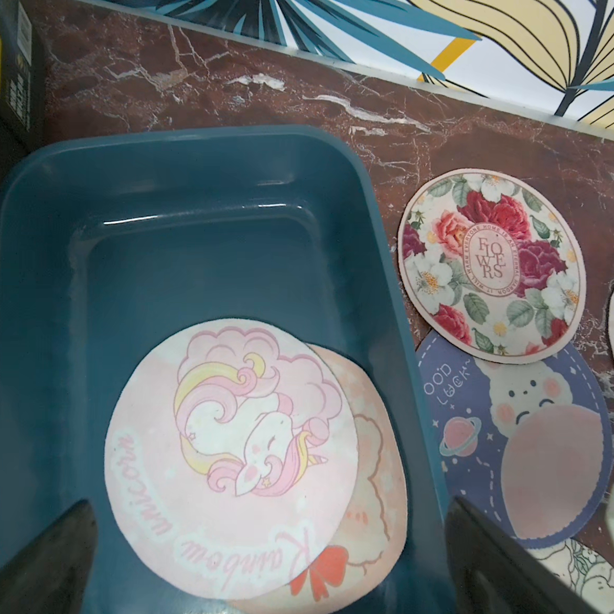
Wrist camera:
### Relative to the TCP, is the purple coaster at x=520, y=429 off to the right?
yes

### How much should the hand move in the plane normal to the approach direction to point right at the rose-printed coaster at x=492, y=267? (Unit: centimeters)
20.3 cm to the right, then 2.3 cm down

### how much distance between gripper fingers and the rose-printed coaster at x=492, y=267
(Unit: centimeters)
31.6 cm

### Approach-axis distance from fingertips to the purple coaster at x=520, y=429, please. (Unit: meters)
0.155 m

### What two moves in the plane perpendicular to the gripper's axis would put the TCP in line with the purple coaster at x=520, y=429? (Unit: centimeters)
20.6 cm to the right, then 12.3 cm down

